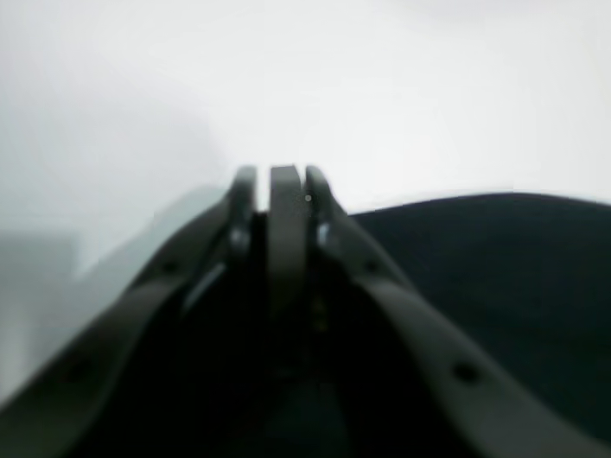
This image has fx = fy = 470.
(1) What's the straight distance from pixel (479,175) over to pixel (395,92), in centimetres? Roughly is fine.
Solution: Approximately 4cm.
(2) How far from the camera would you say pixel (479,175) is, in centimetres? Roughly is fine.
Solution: It's 14cm away.
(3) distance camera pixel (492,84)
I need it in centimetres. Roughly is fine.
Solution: About 15cm from the camera.
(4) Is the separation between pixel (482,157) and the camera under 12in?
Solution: Yes.
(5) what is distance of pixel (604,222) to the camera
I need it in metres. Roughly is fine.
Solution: I'd say 0.15m.
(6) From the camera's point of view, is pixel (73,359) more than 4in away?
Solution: No.
